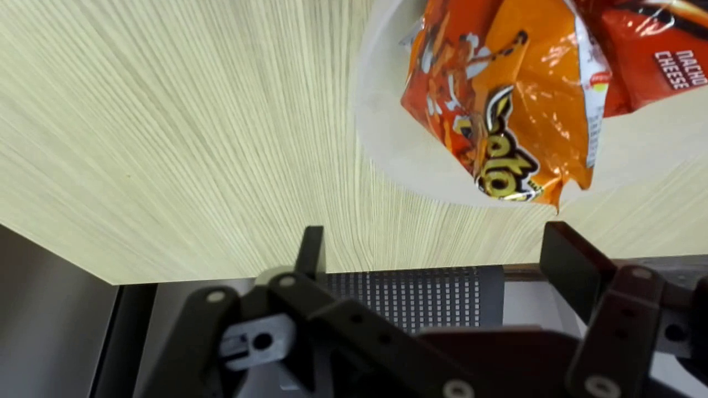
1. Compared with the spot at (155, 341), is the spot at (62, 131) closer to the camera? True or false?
True.
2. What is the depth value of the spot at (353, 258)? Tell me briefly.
About 57.6 cm.
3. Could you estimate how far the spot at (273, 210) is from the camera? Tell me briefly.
44.4 cm from the camera.
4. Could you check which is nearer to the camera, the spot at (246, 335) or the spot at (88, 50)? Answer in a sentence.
It's the spot at (246, 335).
